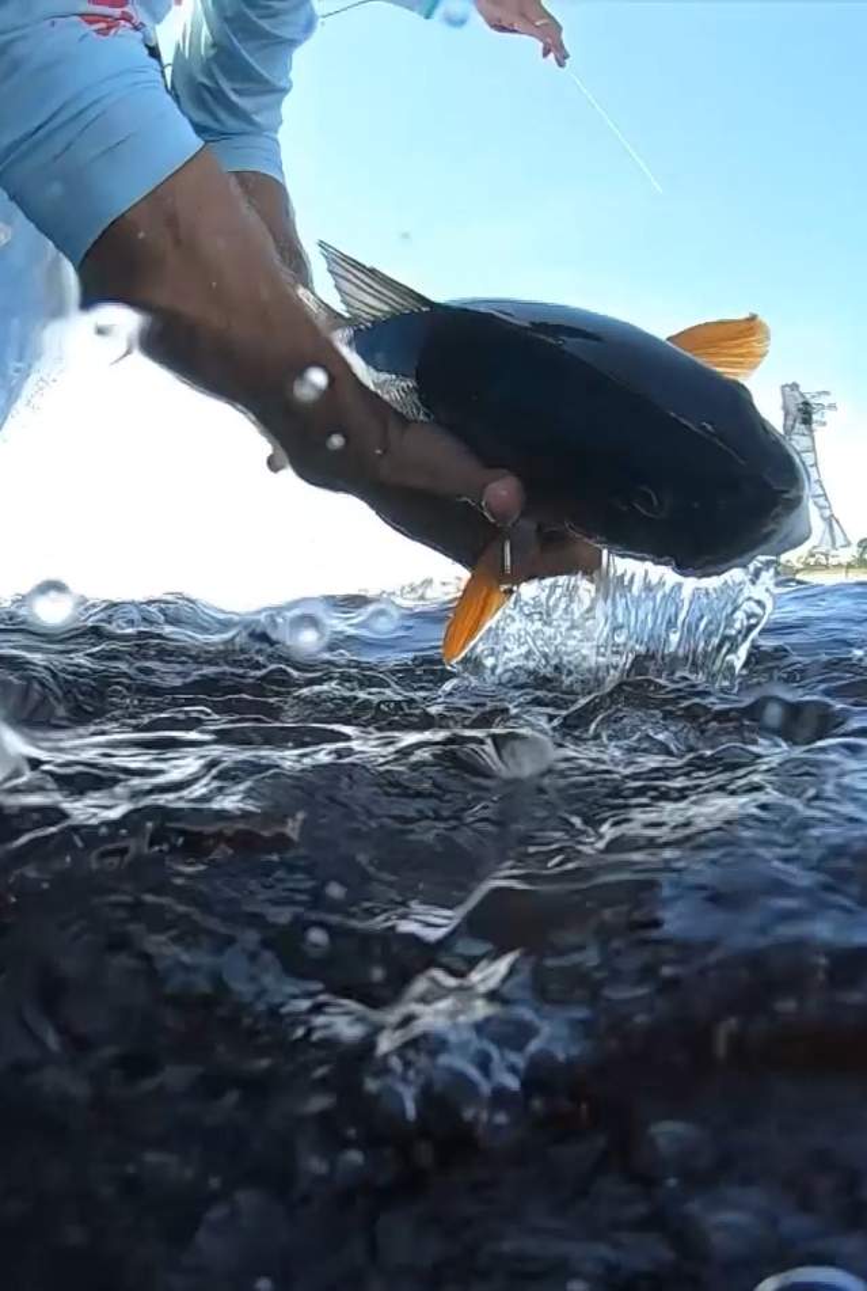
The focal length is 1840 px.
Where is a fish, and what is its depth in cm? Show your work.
Pixel: (588, 425)
Edge pixels: (343, 319), (807, 519)
Apparent span = √((807 - 343)² + (519 - 319)²) = 505 px
Physical span ≈ 46.0 cm
Depth = focal length × physical span / apparent span = 1840 × 46.0 / 505 = 167.6 cm
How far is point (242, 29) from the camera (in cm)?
222.1
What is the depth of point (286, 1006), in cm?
118.0
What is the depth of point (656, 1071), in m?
1.134
